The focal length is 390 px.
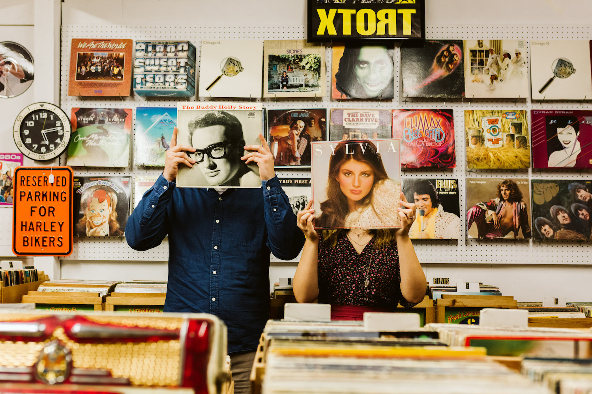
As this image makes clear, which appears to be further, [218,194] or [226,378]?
[218,194]

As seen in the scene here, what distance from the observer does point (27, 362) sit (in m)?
0.64

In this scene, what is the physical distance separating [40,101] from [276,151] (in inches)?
66.4

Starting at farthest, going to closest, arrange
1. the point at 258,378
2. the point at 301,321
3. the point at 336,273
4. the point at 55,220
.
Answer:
the point at 55,220 > the point at 336,273 > the point at 301,321 > the point at 258,378

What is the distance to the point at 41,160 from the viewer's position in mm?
2703

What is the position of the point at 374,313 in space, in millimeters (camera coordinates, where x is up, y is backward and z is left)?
(-251, -840, -168)

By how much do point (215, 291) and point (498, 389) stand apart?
117 cm

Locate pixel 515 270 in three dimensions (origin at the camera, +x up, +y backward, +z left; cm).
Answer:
(-50, -269, -151)

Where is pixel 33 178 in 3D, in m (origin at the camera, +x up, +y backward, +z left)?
(0.12, -2.62, 1.76)

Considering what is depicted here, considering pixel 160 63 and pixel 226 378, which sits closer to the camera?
pixel 226 378

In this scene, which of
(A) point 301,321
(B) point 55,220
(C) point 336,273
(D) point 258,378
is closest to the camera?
(D) point 258,378

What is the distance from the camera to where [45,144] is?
2701 mm

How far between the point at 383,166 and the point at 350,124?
49.7 inches

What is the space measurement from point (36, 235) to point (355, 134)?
225cm

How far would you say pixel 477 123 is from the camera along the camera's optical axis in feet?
8.83

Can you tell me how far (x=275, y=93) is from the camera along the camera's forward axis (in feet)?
8.89

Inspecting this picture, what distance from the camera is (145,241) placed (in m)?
1.60

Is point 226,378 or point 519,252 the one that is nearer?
point 226,378

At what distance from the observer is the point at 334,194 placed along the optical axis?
1.51m

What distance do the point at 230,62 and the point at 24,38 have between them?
5.18ft

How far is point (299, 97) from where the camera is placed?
2.71 metres

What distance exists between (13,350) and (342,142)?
1.19 meters

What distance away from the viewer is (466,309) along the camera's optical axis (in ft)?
7.34
